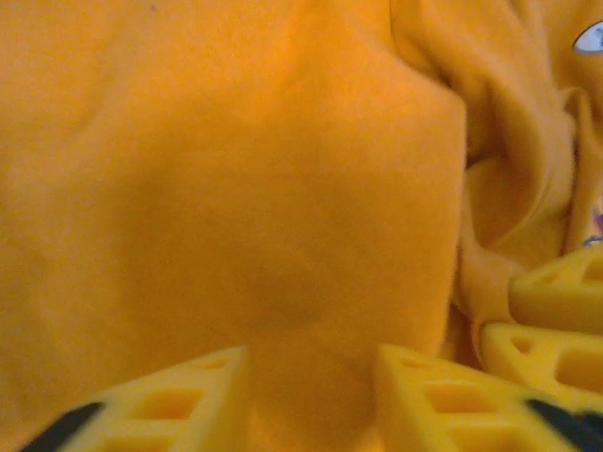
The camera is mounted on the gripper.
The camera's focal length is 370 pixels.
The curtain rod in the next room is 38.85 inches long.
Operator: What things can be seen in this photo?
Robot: There is an orange-yellow cloth with folds and bits of printed design, the two gripper fingers, and other yellow pieces with holes at the right.
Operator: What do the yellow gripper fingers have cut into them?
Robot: They have openings cut into them, giving them a ribbed look.
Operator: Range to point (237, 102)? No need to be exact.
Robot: 10 centimetres from the camera.
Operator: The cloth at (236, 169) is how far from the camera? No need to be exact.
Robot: Somewhere near 11 centimetres.
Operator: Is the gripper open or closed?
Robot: The gripper is open, with a gap between its two fingers.
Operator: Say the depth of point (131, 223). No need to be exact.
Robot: It's roughly 10 centimetres from the lens.
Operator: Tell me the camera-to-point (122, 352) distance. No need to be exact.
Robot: It's about 10 centimetres away.
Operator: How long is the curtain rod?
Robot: 38.85 inches
